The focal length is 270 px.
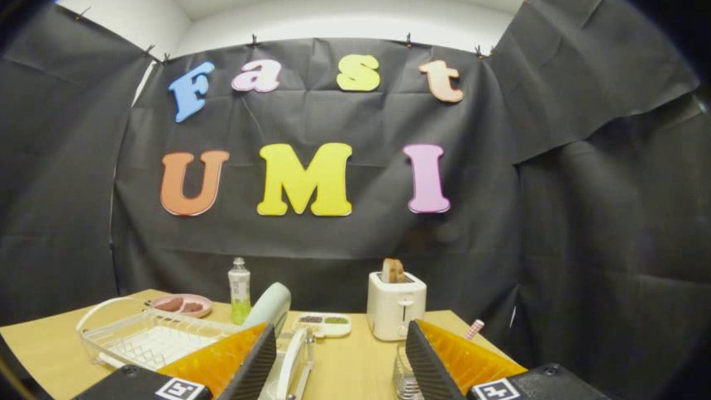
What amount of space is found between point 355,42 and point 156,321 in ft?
4.986

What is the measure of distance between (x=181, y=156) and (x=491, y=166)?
1.293 metres

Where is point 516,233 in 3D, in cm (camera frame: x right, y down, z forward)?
(66.1, 14.1, 94.1)

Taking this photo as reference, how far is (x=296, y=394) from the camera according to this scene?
28.6 centimetres

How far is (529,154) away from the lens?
2.937 ft

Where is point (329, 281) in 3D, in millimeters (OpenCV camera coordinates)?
(-91, 327, 896)

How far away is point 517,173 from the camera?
3.260 feet

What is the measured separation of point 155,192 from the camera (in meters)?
0.870

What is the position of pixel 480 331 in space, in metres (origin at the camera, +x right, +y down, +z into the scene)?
(0.527, 0.607, 0.878)

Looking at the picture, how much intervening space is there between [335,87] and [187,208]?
0.840 metres

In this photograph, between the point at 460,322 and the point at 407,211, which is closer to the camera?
the point at 460,322

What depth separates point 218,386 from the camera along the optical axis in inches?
2.44

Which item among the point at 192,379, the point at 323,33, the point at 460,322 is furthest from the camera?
the point at 323,33

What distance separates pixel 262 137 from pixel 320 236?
1.647 ft

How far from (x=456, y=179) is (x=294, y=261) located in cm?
71.7

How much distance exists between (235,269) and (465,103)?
3.870ft

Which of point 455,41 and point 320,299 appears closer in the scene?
point 320,299

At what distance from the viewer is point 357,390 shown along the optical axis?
320 millimetres

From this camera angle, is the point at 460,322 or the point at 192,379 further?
the point at 460,322

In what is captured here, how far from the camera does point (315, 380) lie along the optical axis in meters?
0.349

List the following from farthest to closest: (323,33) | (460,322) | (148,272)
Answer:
(323,33) > (148,272) > (460,322)

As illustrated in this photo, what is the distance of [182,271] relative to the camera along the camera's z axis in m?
0.827

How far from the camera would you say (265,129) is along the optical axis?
3.259 ft
